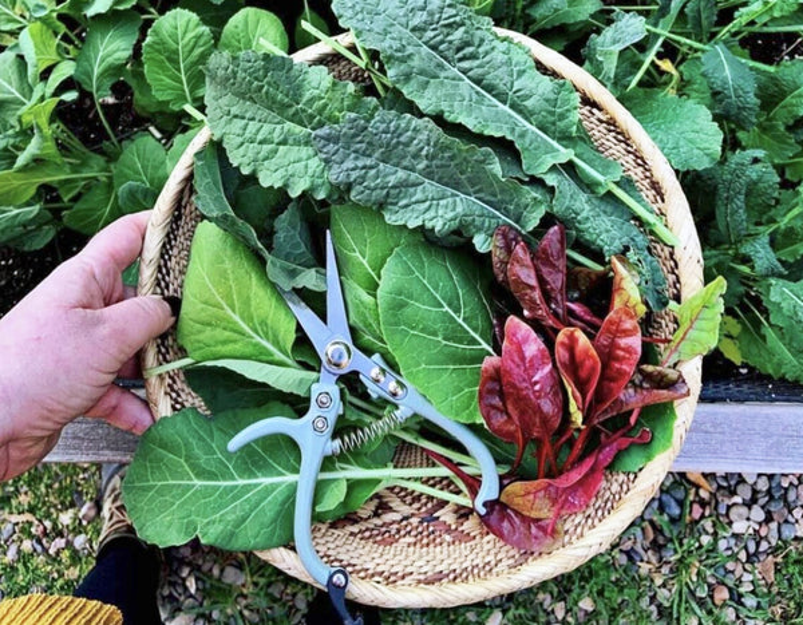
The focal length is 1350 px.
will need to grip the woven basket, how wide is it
Approximately 310 mm

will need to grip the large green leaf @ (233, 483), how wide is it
Approximately 74 mm

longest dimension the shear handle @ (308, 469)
Approximately 102 mm

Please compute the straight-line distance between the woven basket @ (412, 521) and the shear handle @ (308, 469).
Approximately 90 mm

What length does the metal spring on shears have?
Approximately 45 mm

